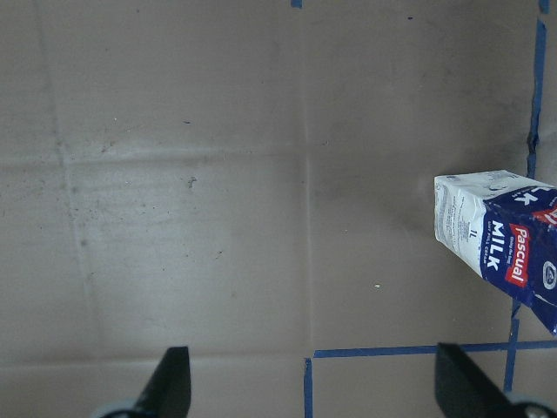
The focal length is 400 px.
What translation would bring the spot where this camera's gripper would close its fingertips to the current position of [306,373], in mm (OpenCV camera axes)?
(16, 137, 315)

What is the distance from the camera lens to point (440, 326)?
1.514 ft

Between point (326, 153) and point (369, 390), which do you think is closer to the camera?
point (326, 153)

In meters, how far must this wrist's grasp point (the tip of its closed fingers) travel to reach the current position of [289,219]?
0.28

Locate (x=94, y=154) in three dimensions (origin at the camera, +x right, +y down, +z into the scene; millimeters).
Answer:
(-197, -54, 417)

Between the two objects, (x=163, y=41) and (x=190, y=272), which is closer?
(x=163, y=41)

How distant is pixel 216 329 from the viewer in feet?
1.52

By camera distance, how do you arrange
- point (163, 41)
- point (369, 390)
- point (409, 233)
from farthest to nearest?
point (369, 390) > point (409, 233) > point (163, 41)

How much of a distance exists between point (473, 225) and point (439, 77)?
158mm

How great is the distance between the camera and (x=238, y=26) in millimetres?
390

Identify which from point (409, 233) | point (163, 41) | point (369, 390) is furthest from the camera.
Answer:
point (369, 390)

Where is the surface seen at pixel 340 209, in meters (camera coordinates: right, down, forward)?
(0.061, 0.003, 0.431)

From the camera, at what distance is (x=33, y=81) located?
0.40m

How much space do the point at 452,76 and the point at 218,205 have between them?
0.27 meters

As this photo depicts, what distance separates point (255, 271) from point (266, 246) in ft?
0.10

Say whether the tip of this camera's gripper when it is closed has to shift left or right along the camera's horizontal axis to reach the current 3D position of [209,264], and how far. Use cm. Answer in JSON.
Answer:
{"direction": "left", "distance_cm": 9.3}

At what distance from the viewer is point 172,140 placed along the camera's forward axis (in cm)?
41.4

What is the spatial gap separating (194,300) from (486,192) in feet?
1.04

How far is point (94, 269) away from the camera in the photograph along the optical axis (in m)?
0.45

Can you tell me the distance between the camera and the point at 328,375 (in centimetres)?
47.5

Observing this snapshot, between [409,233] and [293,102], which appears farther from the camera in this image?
[409,233]

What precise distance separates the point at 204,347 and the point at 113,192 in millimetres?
203

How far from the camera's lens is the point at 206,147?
1.364 ft

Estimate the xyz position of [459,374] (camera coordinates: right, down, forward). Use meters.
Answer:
(0.055, 0.053, 0.126)

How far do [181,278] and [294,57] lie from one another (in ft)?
0.86

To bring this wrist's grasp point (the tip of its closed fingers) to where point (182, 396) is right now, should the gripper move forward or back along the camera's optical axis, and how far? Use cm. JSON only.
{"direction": "back", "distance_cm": 2.4}

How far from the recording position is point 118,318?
0.46 metres
